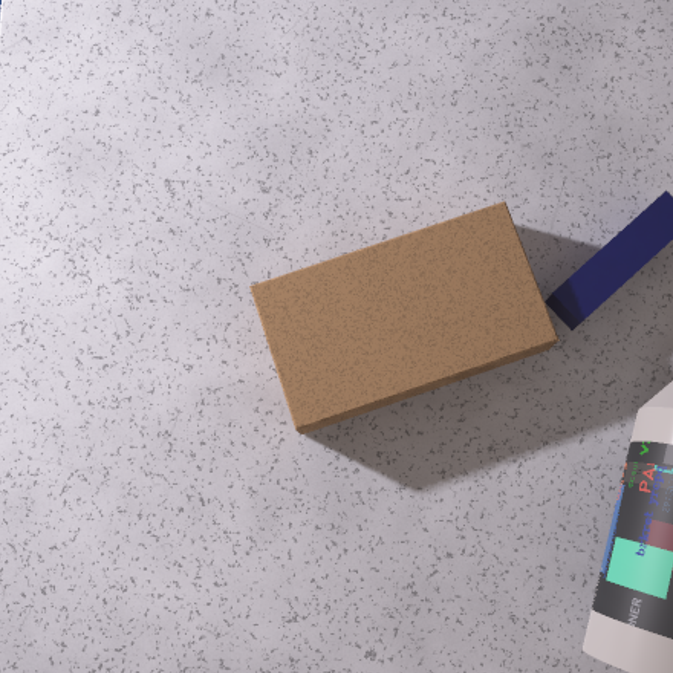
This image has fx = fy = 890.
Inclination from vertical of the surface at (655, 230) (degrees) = 90
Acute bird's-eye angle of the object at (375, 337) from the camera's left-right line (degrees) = 18
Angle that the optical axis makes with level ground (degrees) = 79
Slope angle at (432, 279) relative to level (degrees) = 0
